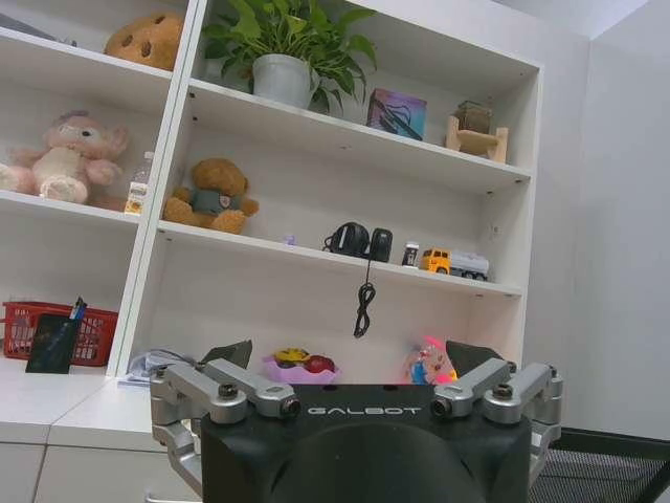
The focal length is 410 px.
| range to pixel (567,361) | 1449mm. |
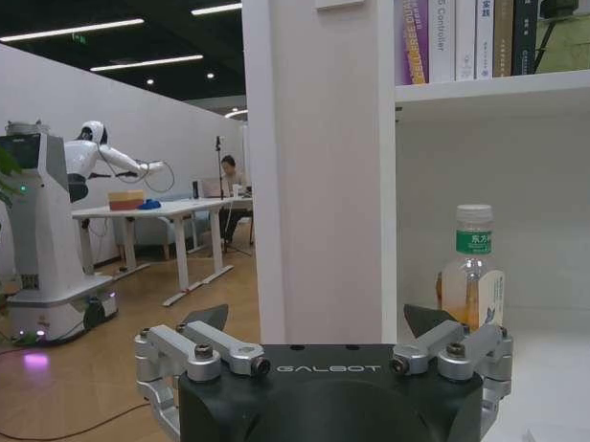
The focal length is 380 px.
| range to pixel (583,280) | 615mm. |
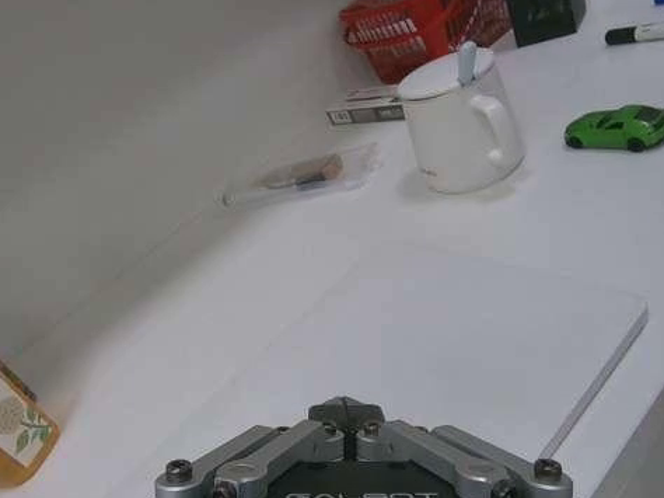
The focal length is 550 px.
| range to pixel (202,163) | 723mm. |
